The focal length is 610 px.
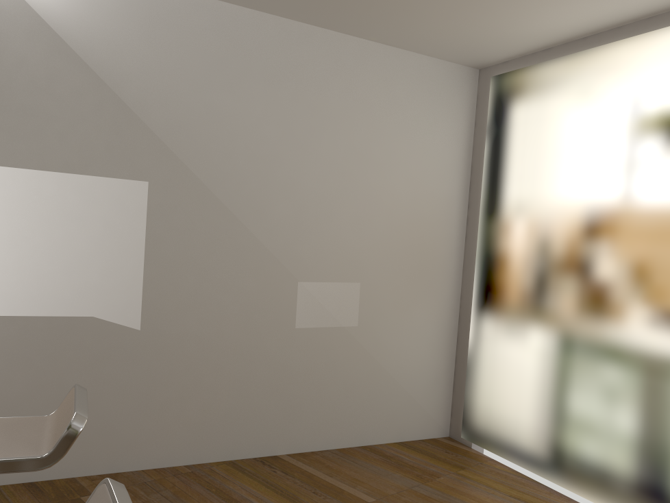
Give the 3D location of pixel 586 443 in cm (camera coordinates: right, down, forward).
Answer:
(144, 110, 348)

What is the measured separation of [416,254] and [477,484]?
5.12 feet

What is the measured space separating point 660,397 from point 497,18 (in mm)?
2251

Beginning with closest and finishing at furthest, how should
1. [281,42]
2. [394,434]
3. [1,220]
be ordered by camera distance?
1. [1,220]
2. [281,42]
3. [394,434]

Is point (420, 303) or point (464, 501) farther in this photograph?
point (420, 303)

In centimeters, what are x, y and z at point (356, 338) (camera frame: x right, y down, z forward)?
(15, 59, 413)

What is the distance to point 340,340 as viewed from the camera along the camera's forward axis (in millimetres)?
4074

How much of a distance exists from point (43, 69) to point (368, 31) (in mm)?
1934

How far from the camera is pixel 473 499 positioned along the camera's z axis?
11.3ft

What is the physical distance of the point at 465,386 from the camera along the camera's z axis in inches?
173

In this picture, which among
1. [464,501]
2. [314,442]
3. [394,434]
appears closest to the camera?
[464,501]

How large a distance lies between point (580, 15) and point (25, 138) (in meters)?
3.05

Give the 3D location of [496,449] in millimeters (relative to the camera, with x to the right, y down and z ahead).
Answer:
(1089, 1334, 4102)

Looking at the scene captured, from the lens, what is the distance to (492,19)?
352cm

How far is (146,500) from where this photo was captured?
3.12 meters

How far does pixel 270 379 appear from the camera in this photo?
12.6 feet

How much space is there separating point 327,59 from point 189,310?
181 cm

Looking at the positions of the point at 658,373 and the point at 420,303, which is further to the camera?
the point at 420,303

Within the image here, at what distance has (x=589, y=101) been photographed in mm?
3604

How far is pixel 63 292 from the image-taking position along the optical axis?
3.25 metres

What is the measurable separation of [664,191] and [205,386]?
9.10 feet

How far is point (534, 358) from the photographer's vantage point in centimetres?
386
